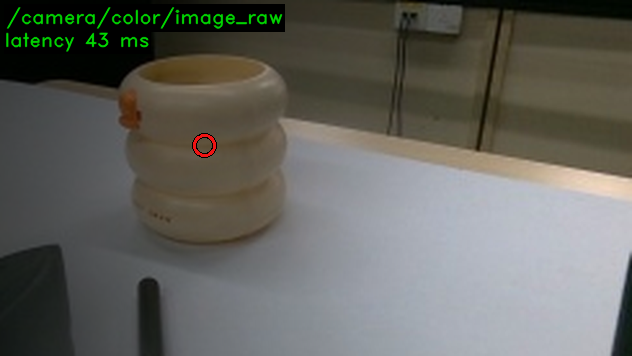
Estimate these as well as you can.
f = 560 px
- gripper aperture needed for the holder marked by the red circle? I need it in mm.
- Approximately 95 mm
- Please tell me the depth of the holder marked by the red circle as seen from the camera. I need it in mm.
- Approximately 317 mm
